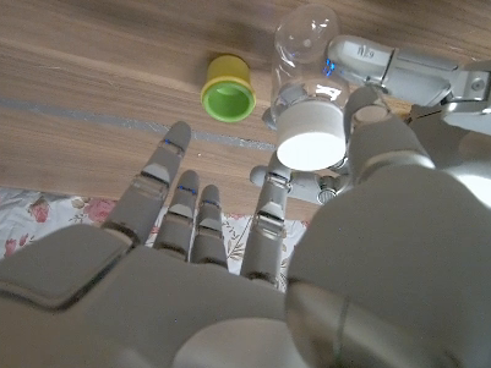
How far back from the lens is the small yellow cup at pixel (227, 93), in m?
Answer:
About 0.269 m
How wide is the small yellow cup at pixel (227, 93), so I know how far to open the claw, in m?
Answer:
About 0.046 m
